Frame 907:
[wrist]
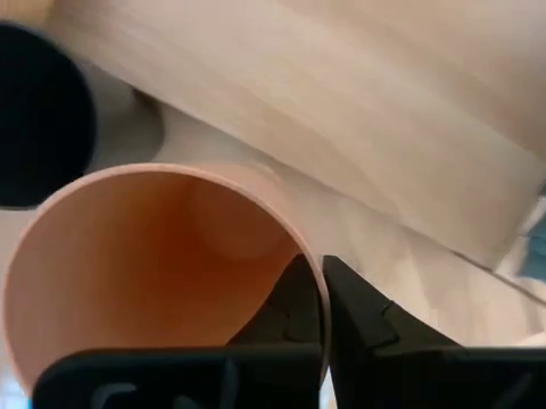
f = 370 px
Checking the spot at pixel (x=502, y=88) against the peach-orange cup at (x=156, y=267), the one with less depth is the peach-orange cup at (x=156, y=267).
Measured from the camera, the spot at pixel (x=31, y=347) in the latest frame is 0.09 meters away.
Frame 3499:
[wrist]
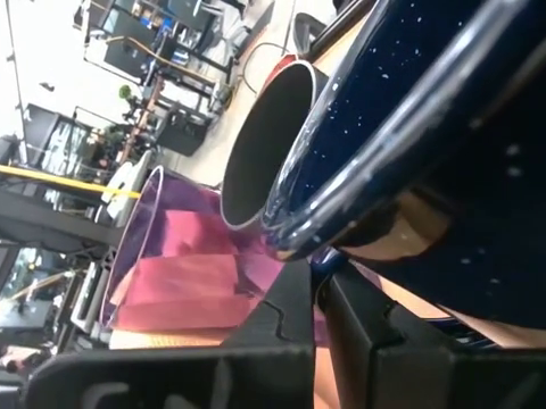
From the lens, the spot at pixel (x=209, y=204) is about 0.20 meters away.
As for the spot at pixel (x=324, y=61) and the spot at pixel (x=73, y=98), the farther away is the spot at pixel (x=73, y=98).
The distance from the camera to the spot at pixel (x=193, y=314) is 0.19 meters.
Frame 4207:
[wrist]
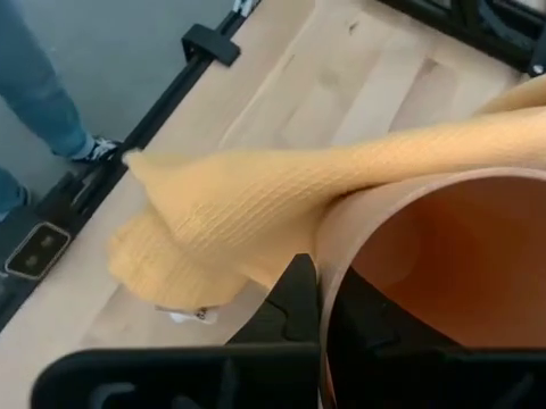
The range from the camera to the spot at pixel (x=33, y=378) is 0.29 meters.
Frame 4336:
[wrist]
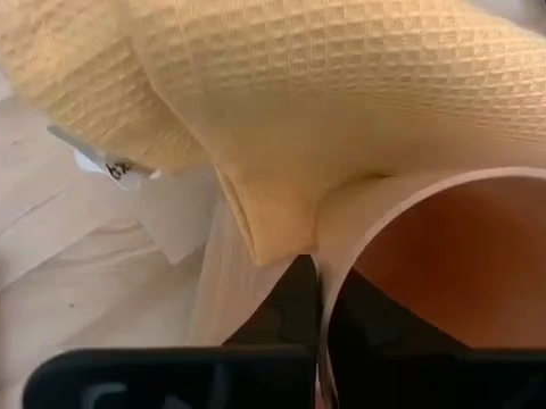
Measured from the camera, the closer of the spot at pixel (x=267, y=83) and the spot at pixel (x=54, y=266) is the spot at pixel (x=267, y=83).
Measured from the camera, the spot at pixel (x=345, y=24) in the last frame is 0.08 meters away.
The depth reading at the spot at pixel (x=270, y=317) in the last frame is 0.07 meters.
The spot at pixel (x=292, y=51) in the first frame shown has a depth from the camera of 0.24 meters.
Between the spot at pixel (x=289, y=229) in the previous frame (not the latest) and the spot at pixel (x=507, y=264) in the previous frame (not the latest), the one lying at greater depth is the spot at pixel (x=289, y=229) in the previous frame (not the latest).
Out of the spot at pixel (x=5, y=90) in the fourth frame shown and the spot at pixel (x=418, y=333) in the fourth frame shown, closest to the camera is the spot at pixel (x=418, y=333) in the fourth frame shown.
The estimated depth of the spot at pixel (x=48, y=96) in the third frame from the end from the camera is 3.48 meters.
